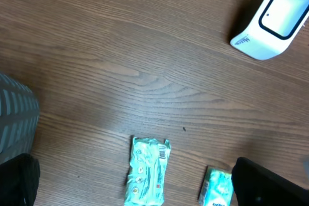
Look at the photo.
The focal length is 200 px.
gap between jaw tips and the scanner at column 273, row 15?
40.5 cm
